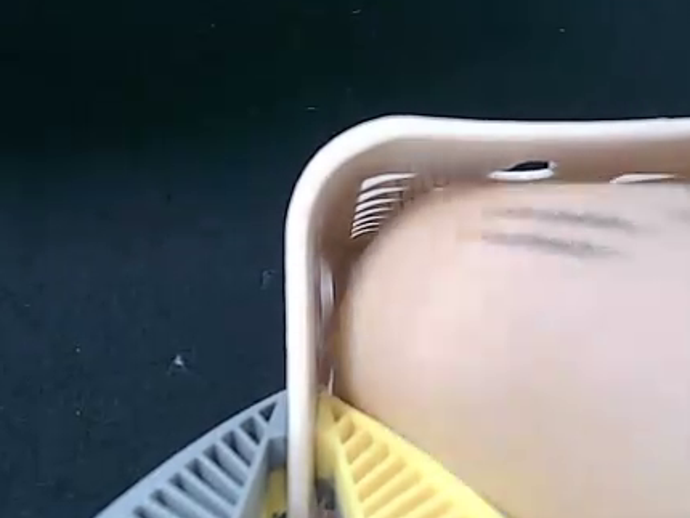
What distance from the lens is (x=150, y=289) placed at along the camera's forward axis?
0.875 ft

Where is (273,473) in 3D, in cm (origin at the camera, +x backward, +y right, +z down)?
(-11.0, -1.1, 3.3)

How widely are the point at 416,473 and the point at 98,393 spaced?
0.191 m

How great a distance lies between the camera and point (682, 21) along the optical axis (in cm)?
26.7

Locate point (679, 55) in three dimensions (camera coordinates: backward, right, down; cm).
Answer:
(-27.0, 12.1, -7.3)

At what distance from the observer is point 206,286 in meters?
0.268

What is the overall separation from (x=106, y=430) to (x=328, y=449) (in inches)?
6.83

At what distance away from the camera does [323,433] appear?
116mm

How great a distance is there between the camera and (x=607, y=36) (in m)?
0.272

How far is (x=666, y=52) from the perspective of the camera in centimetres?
27.1

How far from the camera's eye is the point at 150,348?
265 mm

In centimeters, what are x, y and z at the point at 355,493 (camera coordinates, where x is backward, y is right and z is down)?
(-10.0, 0.1, 3.2)

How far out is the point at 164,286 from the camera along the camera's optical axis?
0.877 feet

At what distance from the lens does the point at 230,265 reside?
0.885 feet
